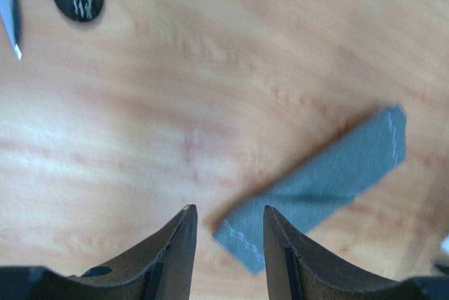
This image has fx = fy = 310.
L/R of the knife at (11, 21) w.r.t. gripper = Left
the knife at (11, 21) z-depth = 9.0 inches
